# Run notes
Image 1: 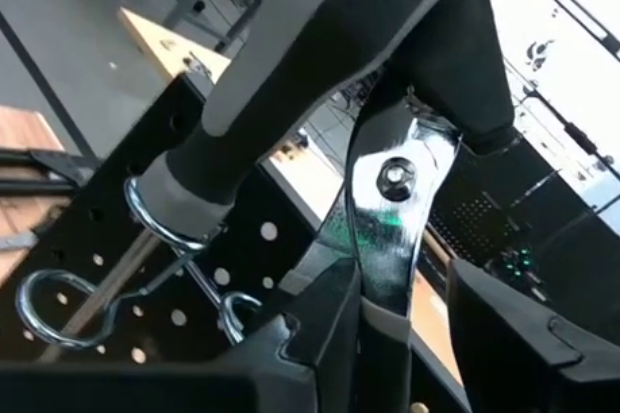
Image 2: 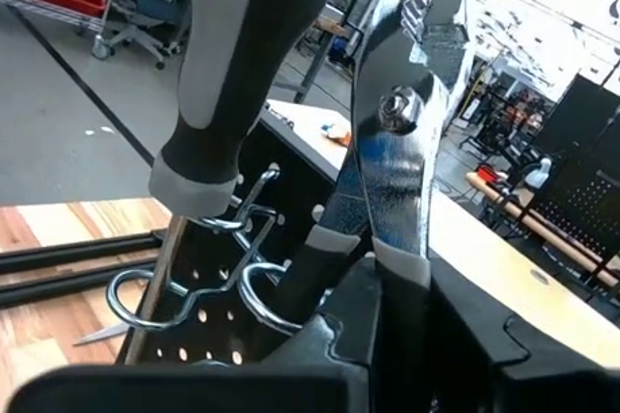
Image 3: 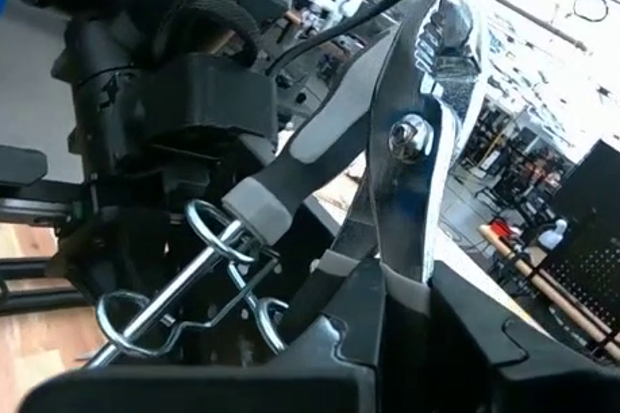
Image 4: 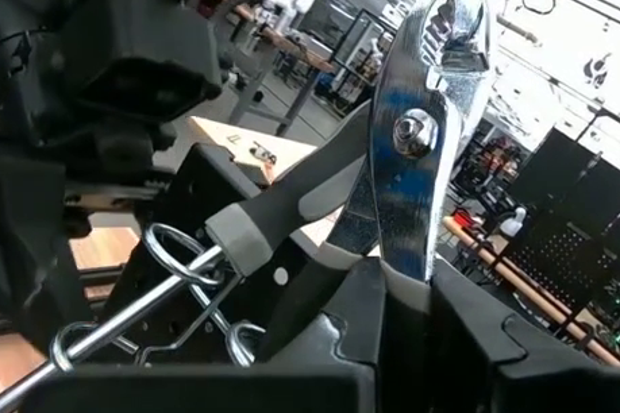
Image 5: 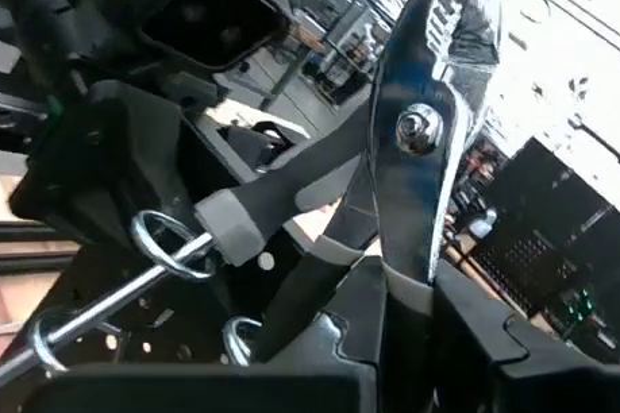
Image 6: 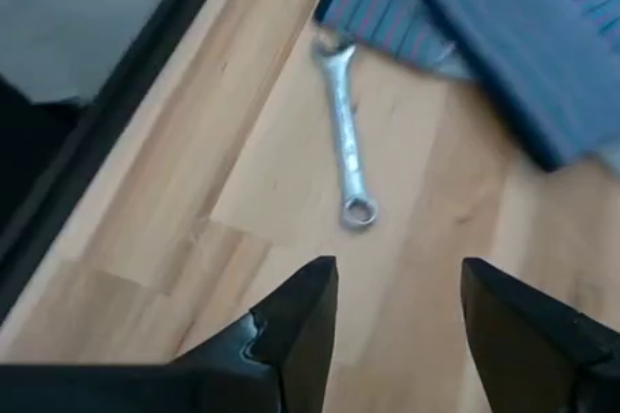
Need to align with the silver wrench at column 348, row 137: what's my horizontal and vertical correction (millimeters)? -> The move is 17 mm to the left and 8 mm up.
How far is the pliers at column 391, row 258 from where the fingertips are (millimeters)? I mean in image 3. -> Looks like 20 mm.
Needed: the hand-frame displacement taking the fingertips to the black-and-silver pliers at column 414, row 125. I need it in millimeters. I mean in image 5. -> Approximately 1 mm to the right, 38 mm up and 6 mm back.
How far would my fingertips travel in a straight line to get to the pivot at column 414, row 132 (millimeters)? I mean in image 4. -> 36 mm away.
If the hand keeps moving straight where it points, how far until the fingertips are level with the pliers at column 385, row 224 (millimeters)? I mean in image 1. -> The pliers at column 385, row 224 is 10 mm ahead.
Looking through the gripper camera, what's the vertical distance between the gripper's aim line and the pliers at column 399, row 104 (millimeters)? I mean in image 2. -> 42 mm up.
